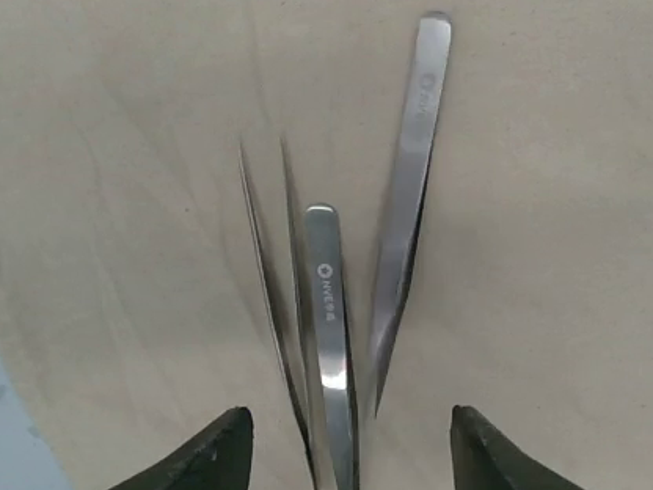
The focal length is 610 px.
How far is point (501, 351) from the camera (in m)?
0.207
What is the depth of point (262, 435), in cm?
22.5
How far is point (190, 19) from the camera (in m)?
0.164
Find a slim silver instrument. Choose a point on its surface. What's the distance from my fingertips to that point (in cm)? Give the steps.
Where the fingertips would meet: pixel (353, 416), depth ≈ 14.8 cm
Slim silver instrument: pixel (402, 219), depth ≈ 18.7 cm
Forward = object depth - fingertip depth = 18.7 - 14.8 = 3.9 cm
Right of the fingertips ≈ 1.3 cm
Down from the fingertips ≈ -5.4 cm
Distance = √(forward² + right² + down²) = √(3.9² + 1.3² + (-5.4)²) = 6.8 cm
